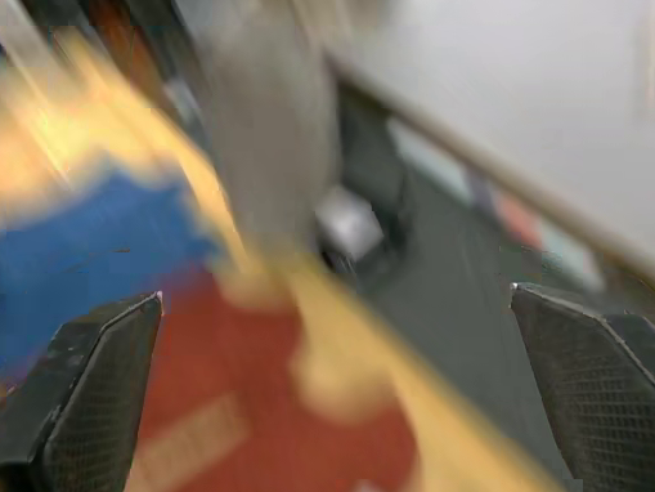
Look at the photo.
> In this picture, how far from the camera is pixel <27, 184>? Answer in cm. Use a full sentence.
The z-distance from the camera to pixel <27, 184> is 44.6 cm.
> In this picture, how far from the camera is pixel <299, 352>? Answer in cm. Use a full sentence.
The z-distance from the camera to pixel <299, 352> is 32.5 cm.
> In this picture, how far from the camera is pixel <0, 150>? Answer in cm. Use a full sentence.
The z-distance from the camera to pixel <0, 150> is 48.5 cm.
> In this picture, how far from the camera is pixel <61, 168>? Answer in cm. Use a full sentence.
The z-distance from the camera to pixel <61, 168> is 45.9 cm.
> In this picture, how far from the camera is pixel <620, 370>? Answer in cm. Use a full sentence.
The z-distance from the camera to pixel <620, 370> is 7.1 cm.
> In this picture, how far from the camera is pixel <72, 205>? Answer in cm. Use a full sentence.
The z-distance from the camera to pixel <72, 205> is 39.3 cm.
